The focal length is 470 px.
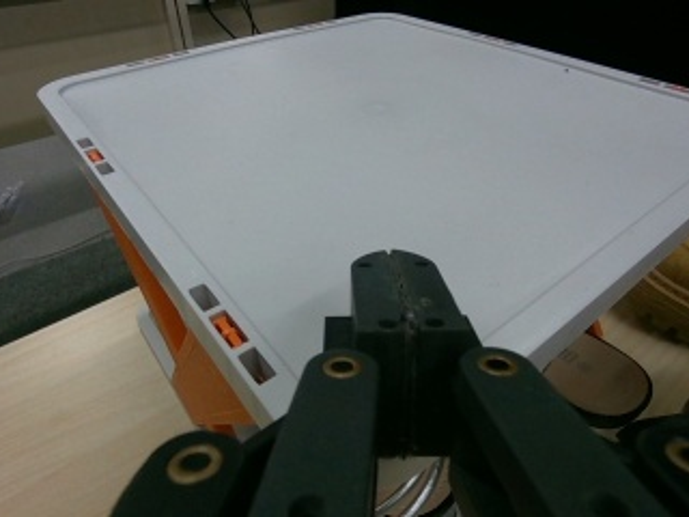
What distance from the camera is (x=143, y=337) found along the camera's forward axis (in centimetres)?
32.9

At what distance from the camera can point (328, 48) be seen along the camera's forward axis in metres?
0.276

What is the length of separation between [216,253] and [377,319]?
0.062 m

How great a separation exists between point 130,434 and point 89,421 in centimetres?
2.9

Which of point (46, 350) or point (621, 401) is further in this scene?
point (46, 350)

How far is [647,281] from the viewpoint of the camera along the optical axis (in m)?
0.310

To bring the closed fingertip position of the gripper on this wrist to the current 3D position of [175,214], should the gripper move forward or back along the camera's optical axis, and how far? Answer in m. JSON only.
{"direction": "forward", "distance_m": 0.032}

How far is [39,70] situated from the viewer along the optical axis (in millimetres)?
1173

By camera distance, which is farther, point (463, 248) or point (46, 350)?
point (46, 350)

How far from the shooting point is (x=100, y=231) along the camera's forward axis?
1497 millimetres

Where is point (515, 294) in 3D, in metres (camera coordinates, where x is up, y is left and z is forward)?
(-0.008, -0.039, 0.106)

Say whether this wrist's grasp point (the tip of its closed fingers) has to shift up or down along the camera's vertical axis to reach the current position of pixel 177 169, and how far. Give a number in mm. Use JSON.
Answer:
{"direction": "up", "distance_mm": 40}

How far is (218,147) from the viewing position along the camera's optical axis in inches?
7.28

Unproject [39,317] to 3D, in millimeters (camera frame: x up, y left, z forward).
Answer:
(-154, 792, 1222)

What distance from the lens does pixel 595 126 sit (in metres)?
0.194

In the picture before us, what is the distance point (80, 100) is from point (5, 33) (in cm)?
118.5

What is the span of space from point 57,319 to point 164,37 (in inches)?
32.11

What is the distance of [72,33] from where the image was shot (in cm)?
116.7

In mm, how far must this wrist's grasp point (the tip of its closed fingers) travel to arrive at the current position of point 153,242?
62

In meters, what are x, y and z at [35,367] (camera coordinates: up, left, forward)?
(-0.072, 0.205, 0.312)

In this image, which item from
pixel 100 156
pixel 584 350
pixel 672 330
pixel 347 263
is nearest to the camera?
pixel 347 263

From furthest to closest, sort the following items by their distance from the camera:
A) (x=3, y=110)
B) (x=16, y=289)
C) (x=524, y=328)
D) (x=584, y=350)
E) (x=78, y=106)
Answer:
(x=16, y=289)
(x=3, y=110)
(x=584, y=350)
(x=78, y=106)
(x=524, y=328)

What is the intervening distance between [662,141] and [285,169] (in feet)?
0.483

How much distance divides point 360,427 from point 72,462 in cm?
27.1

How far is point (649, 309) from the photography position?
1.032 feet

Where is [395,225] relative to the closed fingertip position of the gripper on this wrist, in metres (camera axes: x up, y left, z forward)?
(0.018, -0.004, 0.028)
